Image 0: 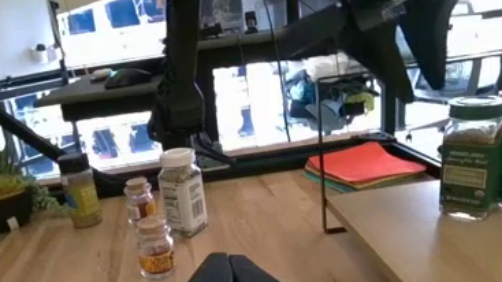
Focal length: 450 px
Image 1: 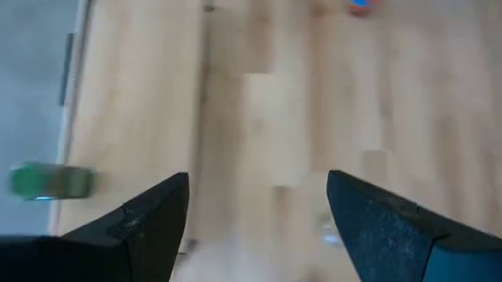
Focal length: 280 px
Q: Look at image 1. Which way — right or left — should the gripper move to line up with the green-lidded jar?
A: left
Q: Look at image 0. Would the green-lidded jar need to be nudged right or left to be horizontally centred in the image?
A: left
